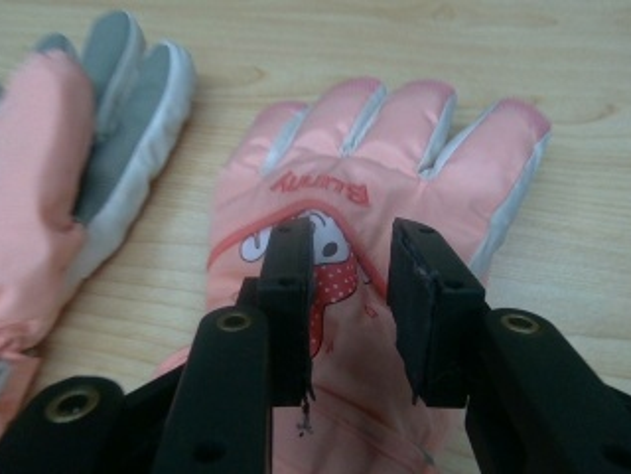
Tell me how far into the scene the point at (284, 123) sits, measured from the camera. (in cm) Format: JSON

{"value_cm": 17.7}

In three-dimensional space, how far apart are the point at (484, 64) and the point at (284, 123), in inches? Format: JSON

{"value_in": 4.4}

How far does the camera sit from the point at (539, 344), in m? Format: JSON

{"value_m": 0.065}

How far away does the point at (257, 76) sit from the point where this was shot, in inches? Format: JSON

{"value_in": 8.6}

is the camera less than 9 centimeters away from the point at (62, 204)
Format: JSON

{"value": false}

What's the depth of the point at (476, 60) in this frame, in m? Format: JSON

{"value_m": 0.217}

